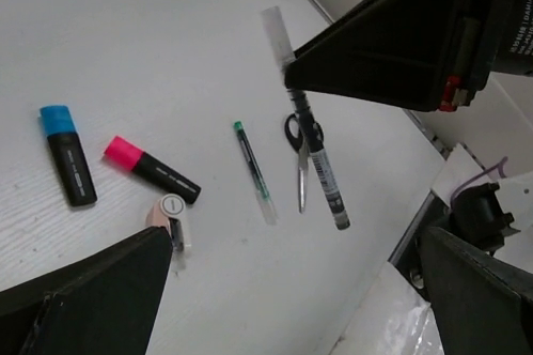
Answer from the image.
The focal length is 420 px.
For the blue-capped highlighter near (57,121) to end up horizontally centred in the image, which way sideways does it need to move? right
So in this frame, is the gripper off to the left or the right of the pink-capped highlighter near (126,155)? right
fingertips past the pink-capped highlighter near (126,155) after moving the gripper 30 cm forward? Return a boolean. true
